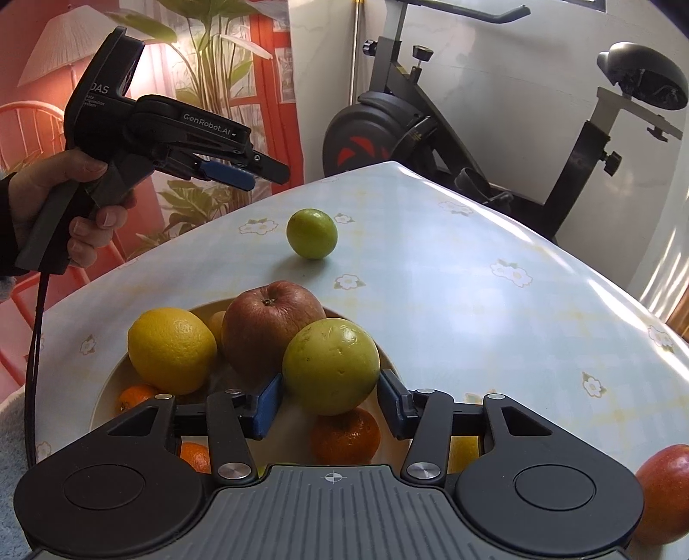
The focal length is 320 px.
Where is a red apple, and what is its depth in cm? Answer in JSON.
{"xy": [264, 318], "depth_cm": 17.0}
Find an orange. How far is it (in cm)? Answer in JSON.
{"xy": [348, 438], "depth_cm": 14.8}
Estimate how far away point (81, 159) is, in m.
0.150
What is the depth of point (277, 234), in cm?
34.7
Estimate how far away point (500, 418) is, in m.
0.072
